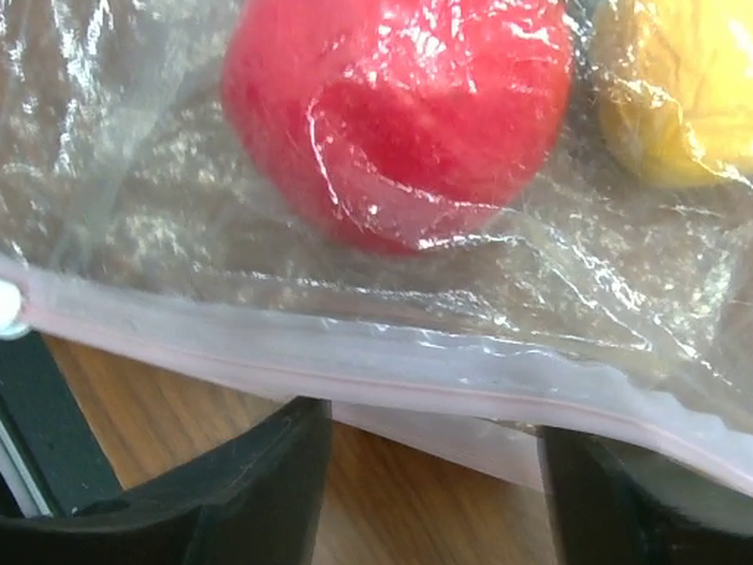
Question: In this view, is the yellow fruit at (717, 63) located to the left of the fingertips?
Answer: no

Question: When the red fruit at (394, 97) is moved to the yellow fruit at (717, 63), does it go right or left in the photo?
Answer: right

